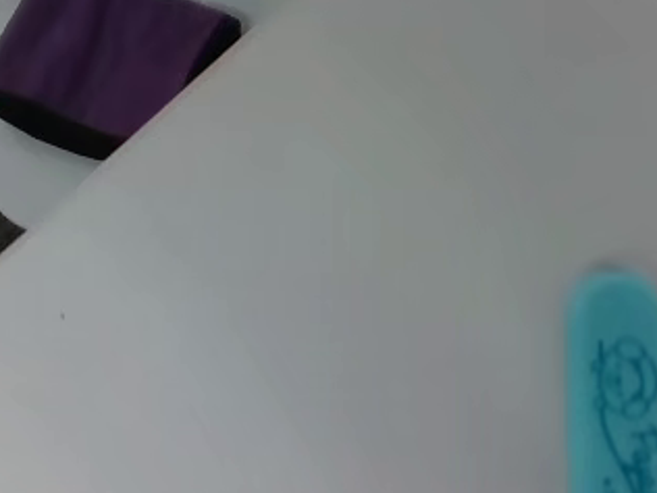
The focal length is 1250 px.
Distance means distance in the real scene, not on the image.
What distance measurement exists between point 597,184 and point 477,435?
0.04 m

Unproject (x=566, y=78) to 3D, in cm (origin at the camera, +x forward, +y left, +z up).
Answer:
(19.2, -3.7, 2.6)

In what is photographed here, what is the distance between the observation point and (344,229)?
193 mm

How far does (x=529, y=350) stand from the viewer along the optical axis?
7.48 inches

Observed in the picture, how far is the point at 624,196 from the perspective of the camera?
0.625 ft

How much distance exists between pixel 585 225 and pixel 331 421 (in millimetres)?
48

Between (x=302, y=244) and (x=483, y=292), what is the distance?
0.03m

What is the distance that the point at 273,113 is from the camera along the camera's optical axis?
0.19 meters

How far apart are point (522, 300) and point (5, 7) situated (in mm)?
583

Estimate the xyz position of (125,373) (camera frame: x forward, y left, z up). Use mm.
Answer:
(193, 31, -19)

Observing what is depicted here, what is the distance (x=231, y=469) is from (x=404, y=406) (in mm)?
27

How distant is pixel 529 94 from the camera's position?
0.19 metres

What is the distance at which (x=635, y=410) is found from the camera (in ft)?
0.60

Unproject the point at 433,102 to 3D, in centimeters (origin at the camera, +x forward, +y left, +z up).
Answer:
(19.3, -1.6, 2.2)

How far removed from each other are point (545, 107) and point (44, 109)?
21.23 inches

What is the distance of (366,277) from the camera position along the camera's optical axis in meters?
0.19

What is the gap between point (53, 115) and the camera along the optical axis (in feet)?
2.28

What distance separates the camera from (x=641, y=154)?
7.51 inches
